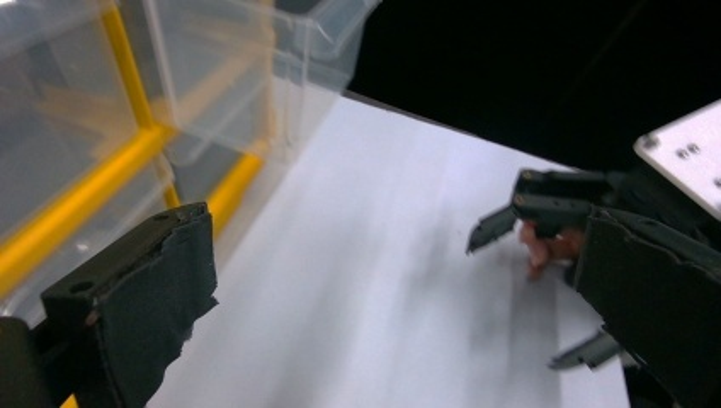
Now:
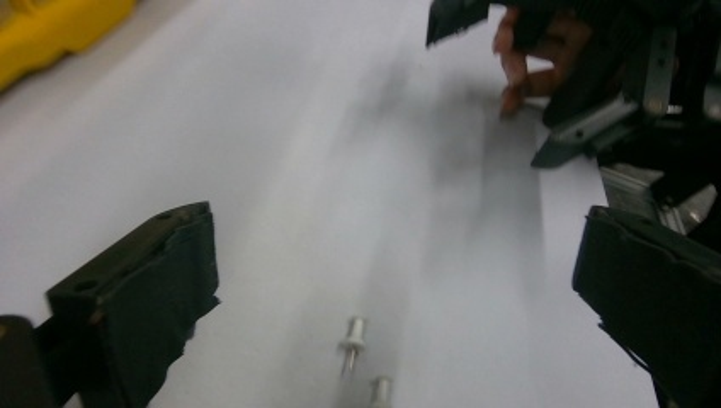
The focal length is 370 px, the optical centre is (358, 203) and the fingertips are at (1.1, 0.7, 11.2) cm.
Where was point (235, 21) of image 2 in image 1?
[314, 199]
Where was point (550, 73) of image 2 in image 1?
[569, 244]
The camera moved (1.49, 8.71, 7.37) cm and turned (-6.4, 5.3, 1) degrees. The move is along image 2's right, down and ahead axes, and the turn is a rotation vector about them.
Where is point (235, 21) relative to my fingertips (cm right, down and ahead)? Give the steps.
Same point in image 1: (314, 199)
Lens distortion: small
Corrected for the turn = (314, 199) rotated by (6.4, -5.3, -1) degrees = (278, 158)
Disparity in y = 158 - 21 = 137 px
Pixels from centre = 158 - 203 = -45 px
Depth = (focal length * move down - pixels from centre * move ahead) / disparity = (370 * 8.71 - (-45) * 7.37) / 137 = (3222.7 - (-331.65)) / 137 = 3554.35 / 137 = 25.9 cm
Right of the camera: about -8.7 cm
Down from the camera: about -12.9 cm
From the fingertips = (right, down, depth) - fingertips = (-8.7, -12.9, 25.9) - (1.1, 0.7, 11.2) = (-9.8, -13.6, 14.7) cm
Would closing now pinch that exact spot? no
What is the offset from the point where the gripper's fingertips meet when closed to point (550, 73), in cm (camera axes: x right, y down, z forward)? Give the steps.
Same point in image 1: (569, 244)
Lens distortion: small
Corrected for the turn = (569, 244) rotated by (6.4, -5.3, -1) degrees = (525, 198)
Disparity in y = 198 - 73 = 125 px
Pixels from centre = 198 - 203 = -5 px
Depth = (focal length * move down - pixels from centre * move ahead) / disparity = (370 * 8.71 - (-5) * 7.37) / 125 = (3222.7 - (-36.85)) / 125 = 3259.55 / 125 = 26.1 cm
Right of the camera: about 13.7 cm
Down from the camera: about -9.3 cm
From the fingertips = (right, down, depth) - fingertips = (13.7, -9.3, 26.1) - (1.1, 0.7, 11.2) = (12.6, -10.0, 14.9) cm
Would closing now pinch that exact spot? no
